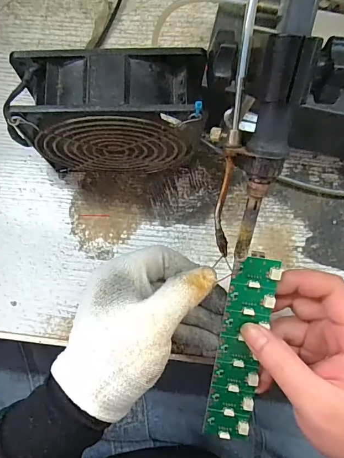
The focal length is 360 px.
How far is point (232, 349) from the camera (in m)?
0.249
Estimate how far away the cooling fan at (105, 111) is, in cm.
27.1
